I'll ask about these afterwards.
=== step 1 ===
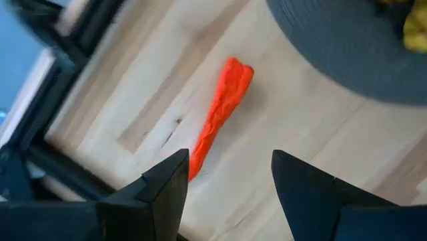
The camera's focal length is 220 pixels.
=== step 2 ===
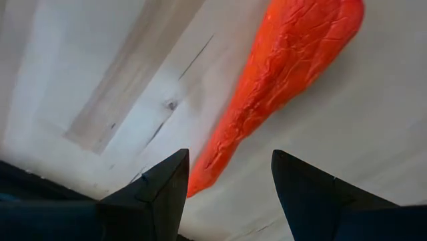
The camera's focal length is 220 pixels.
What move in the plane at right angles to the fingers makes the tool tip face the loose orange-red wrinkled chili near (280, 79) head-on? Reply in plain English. To line the gripper up with the loose orange-red wrinkled chili near (280, 79), it should move 1.6 cm right and 4.2 cm up.
